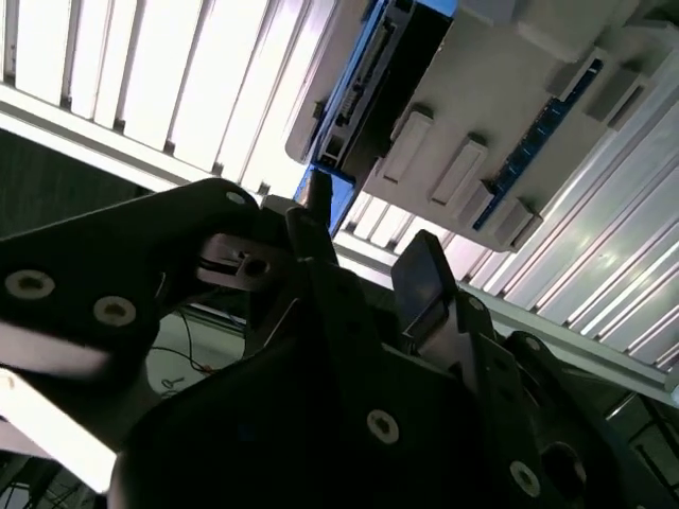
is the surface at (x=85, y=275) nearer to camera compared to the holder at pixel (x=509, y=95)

Yes

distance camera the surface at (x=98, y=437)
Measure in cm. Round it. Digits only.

6

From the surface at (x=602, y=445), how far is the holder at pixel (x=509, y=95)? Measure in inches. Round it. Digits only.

10

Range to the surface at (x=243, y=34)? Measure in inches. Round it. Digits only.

11

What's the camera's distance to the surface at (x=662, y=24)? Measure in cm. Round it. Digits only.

24

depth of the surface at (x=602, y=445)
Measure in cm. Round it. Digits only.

9

